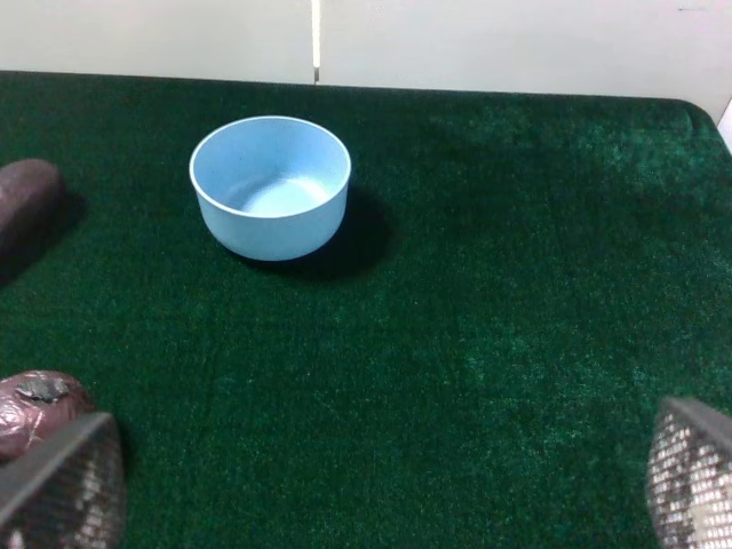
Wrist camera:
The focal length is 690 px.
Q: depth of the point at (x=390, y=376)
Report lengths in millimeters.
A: 453 mm
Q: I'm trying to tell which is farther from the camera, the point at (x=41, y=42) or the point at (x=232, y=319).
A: the point at (x=41, y=42)
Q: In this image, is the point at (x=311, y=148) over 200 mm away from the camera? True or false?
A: true
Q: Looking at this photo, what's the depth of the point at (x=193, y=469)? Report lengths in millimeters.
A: 403 mm
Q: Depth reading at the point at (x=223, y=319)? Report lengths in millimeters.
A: 476 mm
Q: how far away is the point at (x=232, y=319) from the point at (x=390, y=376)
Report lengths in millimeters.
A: 115 mm
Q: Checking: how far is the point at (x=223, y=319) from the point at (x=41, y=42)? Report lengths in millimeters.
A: 362 mm
